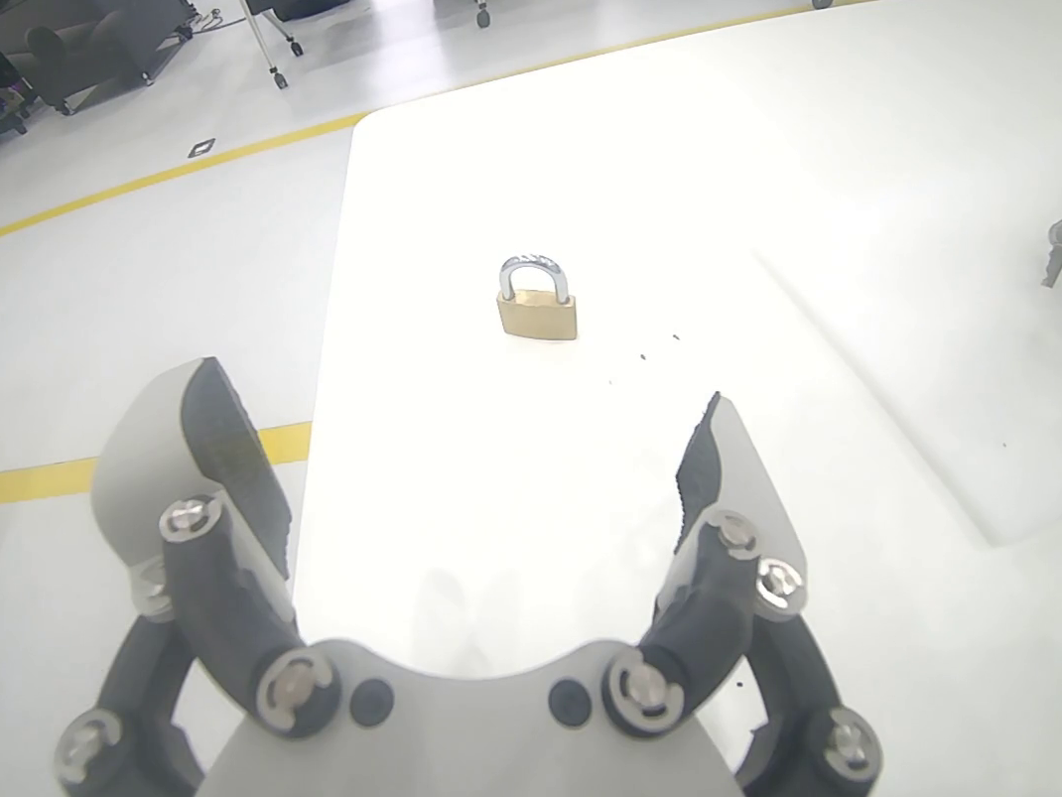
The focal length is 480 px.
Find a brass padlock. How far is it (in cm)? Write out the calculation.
Location: (531, 313)
Endpoints: (497, 297), (574, 297)
Size in the image = 574 - 497 = 77 px
Real size ≈ 4.3 cm
Depth = focal length × real size / size in the image = 480 × 4.3 / 77 = 26.8 cm
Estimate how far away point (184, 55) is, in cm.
282.3
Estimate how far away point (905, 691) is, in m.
0.169
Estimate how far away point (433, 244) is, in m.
0.351
